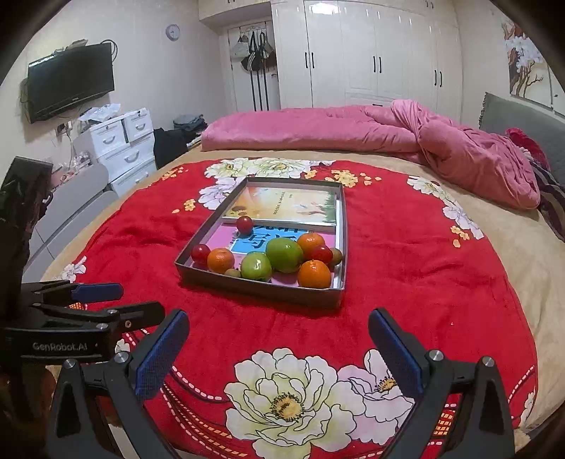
1. What is the distance between the spot at (392,411) and the spot at (148,146), measured point to point, in metres?
The spot at (392,411) and the spot at (148,146) sit about 1.863 meters from each other.
2. Depth-wise, the rumpled pink quilt at (353,131) or the spot at (363,375): which comes first?
In the depth comparison of the rumpled pink quilt at (353,131) and the spot at (363,375), the closer one is the spot at (363,375).
3. Out of the spot at (319,338) and the spot at (148,146), which one is the farther away?
Between the spot at (319,338) and the spot at (148,146), the one lying at greater depth is the spot at (148,146).
4. Depth of the spot at (292,349) from the viewer, in metres?
From the viewpoint of this photo, the spot at (292,349) is 0.212 meters away.
5. The spot at (458,269) vs the spot at (392,411): is the first one farther from the camera?
yes
6. Estimate how far from the lens the spot at (292,81) is. (in metres)
The spot at (292,81) has a depth from the camera of 2.072 meters.
